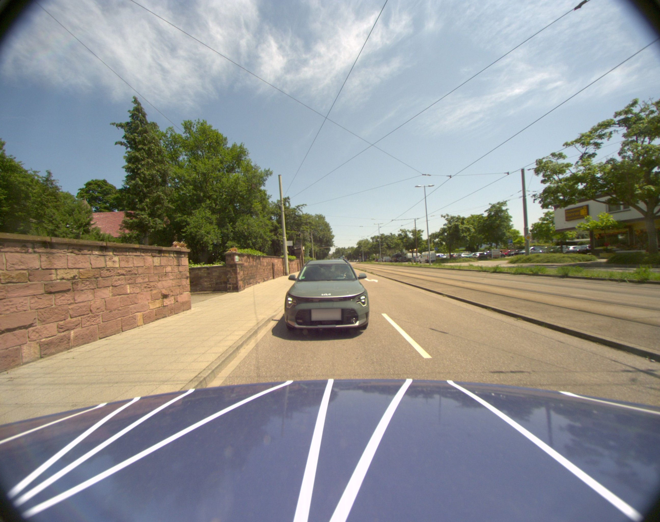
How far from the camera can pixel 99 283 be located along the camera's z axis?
15.2 ft

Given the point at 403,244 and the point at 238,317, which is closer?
the point at 238,317

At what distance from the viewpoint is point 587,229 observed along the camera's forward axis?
75.9ft

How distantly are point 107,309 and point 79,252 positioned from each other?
4.06 ft

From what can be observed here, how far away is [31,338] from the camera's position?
11.7ft

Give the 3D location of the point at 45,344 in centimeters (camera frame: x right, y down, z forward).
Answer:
(-458, 130, 372)

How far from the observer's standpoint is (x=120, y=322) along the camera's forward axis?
506 cm

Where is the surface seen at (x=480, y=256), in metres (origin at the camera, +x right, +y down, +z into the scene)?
(27.60, -1.31, 42.74)

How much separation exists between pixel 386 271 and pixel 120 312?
24.5 m

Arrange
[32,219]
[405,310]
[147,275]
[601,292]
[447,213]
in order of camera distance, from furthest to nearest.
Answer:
[447,213], [32,219], [601,292], [405,310], [147,275]

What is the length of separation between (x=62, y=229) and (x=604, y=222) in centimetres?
4731

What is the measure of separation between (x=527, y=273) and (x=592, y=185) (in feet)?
35.2

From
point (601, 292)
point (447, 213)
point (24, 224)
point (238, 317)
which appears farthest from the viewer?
point (447, 213)

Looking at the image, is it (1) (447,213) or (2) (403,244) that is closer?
(1) (447,213)

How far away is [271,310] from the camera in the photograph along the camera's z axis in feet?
25.9

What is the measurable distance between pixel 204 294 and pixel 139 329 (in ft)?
23.0

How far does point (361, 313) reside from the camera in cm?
460

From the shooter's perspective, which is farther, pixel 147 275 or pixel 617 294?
pixel 617 294

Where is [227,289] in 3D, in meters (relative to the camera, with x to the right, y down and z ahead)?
(-5.36, 1.33, 11.93)

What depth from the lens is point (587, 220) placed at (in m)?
23.5

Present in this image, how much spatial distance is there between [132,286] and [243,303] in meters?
4.29

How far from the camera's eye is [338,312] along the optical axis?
4375mm

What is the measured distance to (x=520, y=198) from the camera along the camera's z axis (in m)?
25.8
